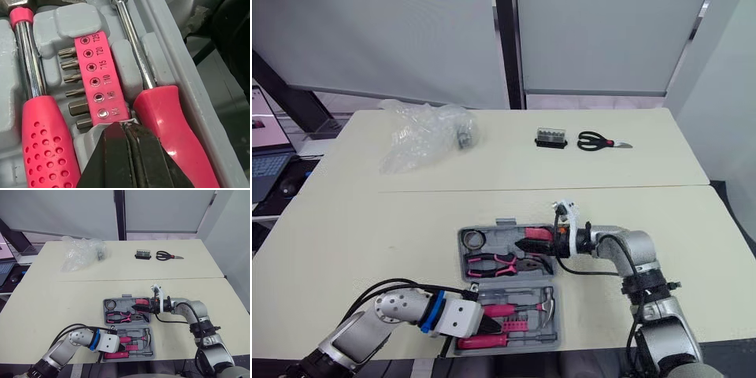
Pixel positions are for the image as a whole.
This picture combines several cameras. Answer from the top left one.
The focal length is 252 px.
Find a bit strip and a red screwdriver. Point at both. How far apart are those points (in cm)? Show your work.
Bit strip: pixel (95, 77), depth ≈ 11.3 cm
Red screwdriver: pixel (177, 136), depth ≈ 9.7 cm
Offset across the image ≈ 4.1 cm
Depth offset = 11.3 - 9.7 = 1.6 cm
Total distance = √(offset across the image² + depth offset²) = √(4.1² + 1.6²) = 4.4 cm
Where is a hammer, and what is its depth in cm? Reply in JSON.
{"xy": [44, 155], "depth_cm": 10.0}
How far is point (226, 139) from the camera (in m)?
0.10
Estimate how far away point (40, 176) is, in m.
0.10
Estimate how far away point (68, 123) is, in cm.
11.9
